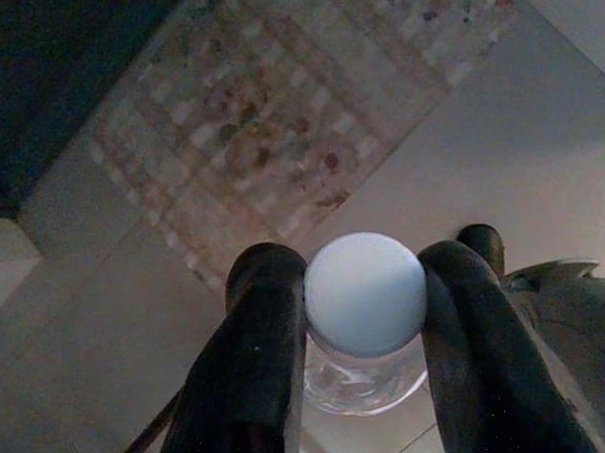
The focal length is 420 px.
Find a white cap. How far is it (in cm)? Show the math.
Position in the image: (364, 281)
Edge pixels: (364, 232), (364, 356)
Size in pixels = 356 - 232 = 124 px
Real size ≈ 2.7 cm
Depth = focal length * real size / size in pixels = 420 * 2.7 / 124 = 9.1 cm
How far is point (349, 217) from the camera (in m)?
0.68
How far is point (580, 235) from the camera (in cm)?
61.0
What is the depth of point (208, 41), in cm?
69.6
